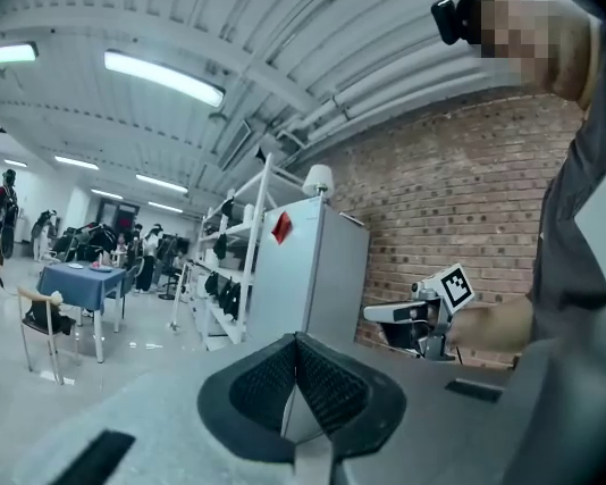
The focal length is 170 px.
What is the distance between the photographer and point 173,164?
293.0 centimetres

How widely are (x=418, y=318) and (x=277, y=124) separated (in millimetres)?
2350

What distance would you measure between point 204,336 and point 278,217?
1.718m

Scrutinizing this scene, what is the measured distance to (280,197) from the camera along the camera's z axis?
5.519 ft

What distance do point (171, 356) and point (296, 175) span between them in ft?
8.419

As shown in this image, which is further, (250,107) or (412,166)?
(250,107)

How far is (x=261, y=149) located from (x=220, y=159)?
1.063m

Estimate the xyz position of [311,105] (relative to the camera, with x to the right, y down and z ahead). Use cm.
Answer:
(10.7, -140.0, 149.6)

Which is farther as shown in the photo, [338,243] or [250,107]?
[250,107]

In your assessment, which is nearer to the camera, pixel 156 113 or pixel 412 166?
pixel 412 166

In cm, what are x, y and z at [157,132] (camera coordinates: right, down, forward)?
(-232.9, -184.0, 197.5)

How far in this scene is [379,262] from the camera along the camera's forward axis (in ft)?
3.769

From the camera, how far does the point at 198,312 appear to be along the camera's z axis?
5.975 ft

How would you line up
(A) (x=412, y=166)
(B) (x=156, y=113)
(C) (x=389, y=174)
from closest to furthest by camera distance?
(A) (x=412, y=166) → (C) (x=389, y=174) → (B) (x=156, y=113)

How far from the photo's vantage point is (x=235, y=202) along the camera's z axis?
1.893 m

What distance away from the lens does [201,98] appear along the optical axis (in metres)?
1.137

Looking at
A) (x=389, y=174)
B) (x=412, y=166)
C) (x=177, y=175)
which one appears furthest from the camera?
(x=177, y=175)

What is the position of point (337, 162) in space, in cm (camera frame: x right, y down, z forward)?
(35.6, -80.5, 165.4)

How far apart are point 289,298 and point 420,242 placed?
85.8 centimetres

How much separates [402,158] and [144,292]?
16.363 ft

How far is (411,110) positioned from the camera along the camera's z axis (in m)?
1.125

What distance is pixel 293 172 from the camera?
2236 mm

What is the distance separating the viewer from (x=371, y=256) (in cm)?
120.4
